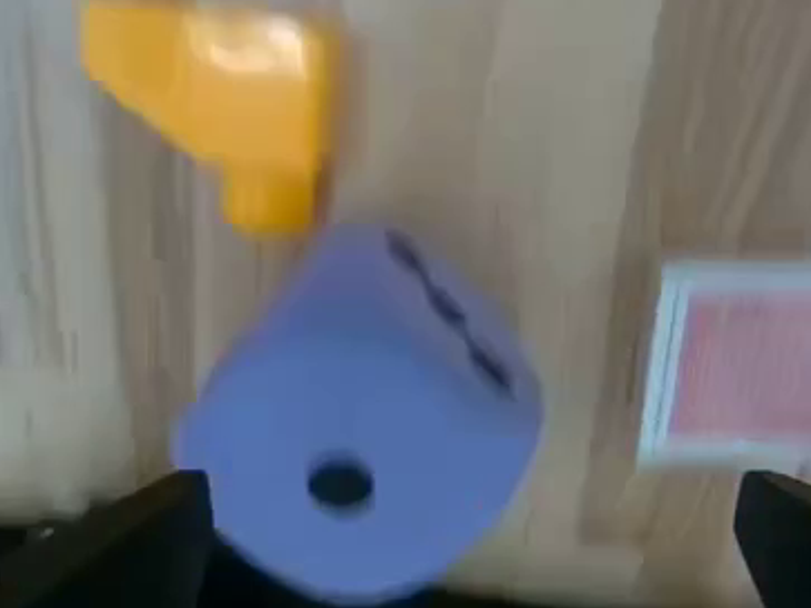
(1) If you stood behind the camera looking the way it points, which hand would be on the side of the pink-backed card at (805, 358): right or left?
Solution: Right
(2) If the photo were flipped upside down, which of the yellow brick at (226, 86) or the pink-backed card at (805, 358) would end up nearer the top edge?
Solution: The pink-backed card
(3) Measuring the yellow brick at (226, 86)'s sideways offset from the gripper along the camera's left-to-right axis, is it positive or negative?
Solution: Negative
(4) If you removed whichever of the purple die at (356, 412) or the yellow brick at (226, 86) is further left in the image, which would remain?
Solution: The purple die
(5) If we keep only the pixel columns to the right of the purple die at (356, 412)'s center, is the pink-backed card at (805, 358)'s center kept?
Solution: Yes
